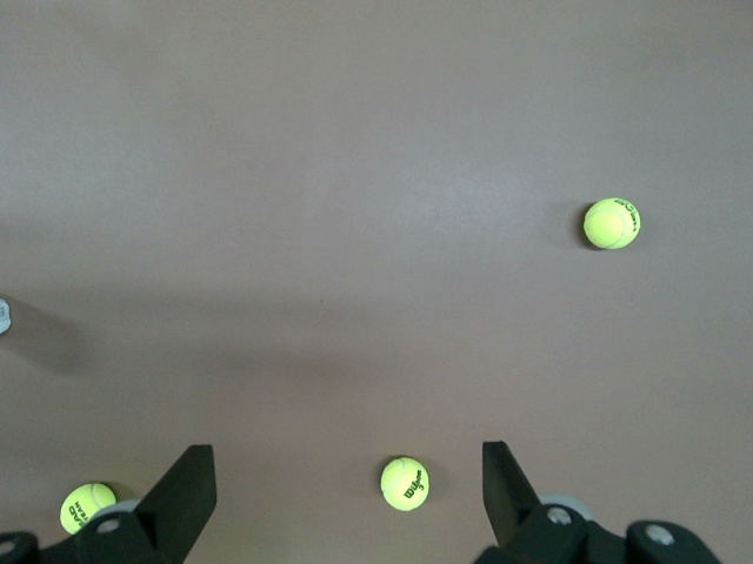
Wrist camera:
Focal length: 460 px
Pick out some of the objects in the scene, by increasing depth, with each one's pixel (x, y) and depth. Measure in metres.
yellow tennis ball: [611, 223], 0.569 m
yellow tennis ball: [405, 481], 0.616 m
yellow tennis ball: [87, 499], 0.642 m
white plastic object: [5, 316], 0.656 m

